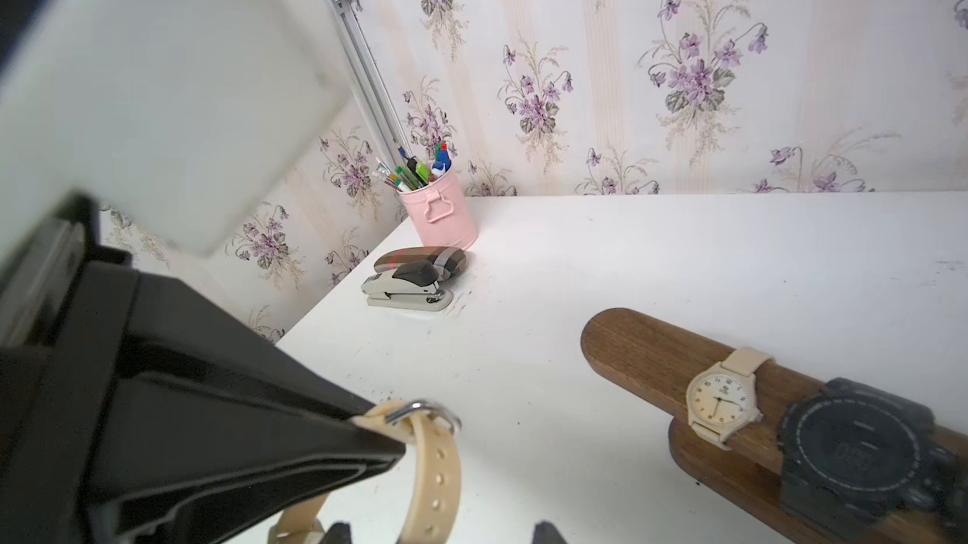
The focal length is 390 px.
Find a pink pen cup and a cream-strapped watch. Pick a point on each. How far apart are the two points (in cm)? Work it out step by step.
Pink pen cup: pixel (436, 208), depth ≈ 57.4 cm
Cream-strapped watch: pixel (721, 388), depth ≈ 21.9 cm
Difference across the image ≈ 24.3 cm
Depth difference = 57.4 − 21.9 = 35.5 cm
Straight-line distance = √(difference across the image² + depth difference²) = √(24.3² + 35.5²) = 43.0 cm
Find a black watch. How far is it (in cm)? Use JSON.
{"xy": [866, 464], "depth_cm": 17.0}
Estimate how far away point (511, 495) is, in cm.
32.2
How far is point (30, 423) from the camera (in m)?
0.06
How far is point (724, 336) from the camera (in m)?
0.34
